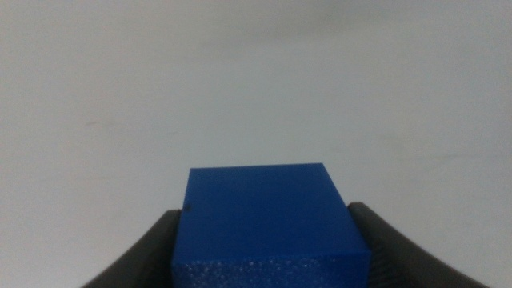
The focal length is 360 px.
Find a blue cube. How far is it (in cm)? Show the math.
Pixel: (269, 235)
Endpoints: (179, 225), (355, 225)
Apparent size = 355 - 179 = 176 px
Actual size: about 5.0 cm
Depth = focal length * actual size / apparent size = 360 * 5.0 / 176 = 10.2 cm
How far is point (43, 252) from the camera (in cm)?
24.0
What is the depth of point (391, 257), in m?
0.084
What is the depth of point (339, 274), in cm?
9.5
